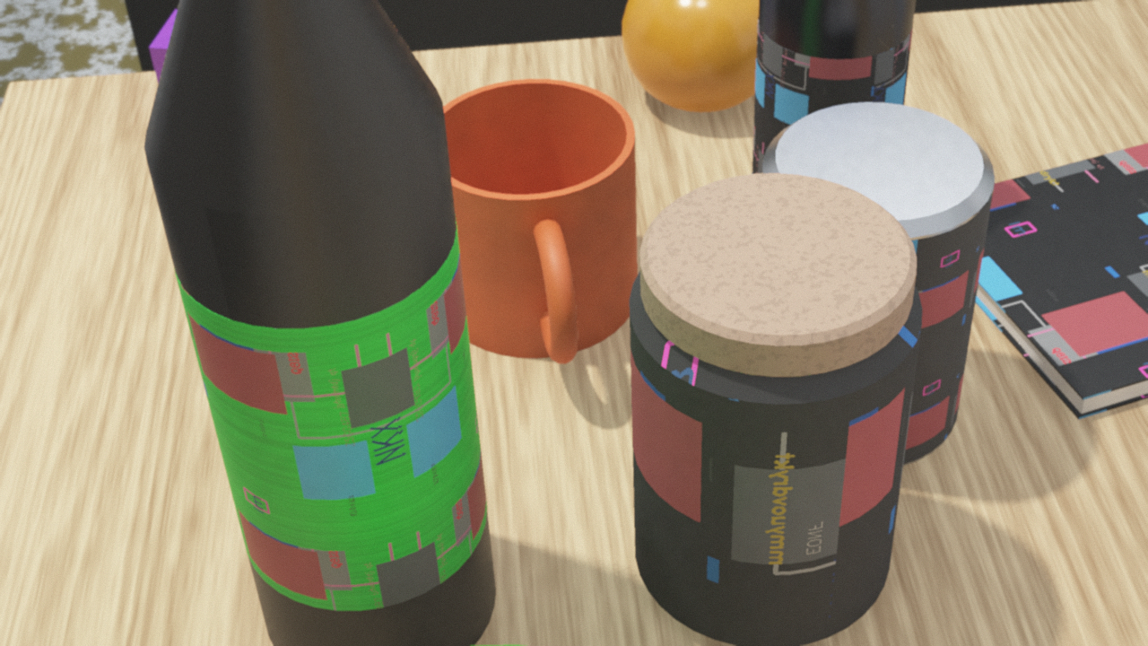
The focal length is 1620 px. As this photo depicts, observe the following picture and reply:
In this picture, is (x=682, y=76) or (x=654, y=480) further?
(x=682, y=76)

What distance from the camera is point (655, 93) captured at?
0.727 m

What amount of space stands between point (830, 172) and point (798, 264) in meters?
0.077

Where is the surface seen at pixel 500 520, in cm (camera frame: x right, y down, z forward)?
(-2.5, 6.8, 55.7)

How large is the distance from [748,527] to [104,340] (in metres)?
0.294

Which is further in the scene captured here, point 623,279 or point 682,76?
point 682,76

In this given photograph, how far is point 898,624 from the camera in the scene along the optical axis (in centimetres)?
51.7

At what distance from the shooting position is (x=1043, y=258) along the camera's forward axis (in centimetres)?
63.6

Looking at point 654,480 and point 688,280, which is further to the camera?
point 654,480

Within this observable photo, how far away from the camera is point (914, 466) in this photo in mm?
569

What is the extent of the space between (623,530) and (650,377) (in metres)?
0.108

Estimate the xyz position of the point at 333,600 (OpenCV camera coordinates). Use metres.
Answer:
(-0.071, 0.082, 0.476)

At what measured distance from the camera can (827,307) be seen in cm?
43.4

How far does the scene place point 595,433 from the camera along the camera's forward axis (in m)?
0.587

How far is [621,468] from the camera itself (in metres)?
0.573

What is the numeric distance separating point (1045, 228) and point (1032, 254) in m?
0.019

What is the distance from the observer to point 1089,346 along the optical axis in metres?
0.596
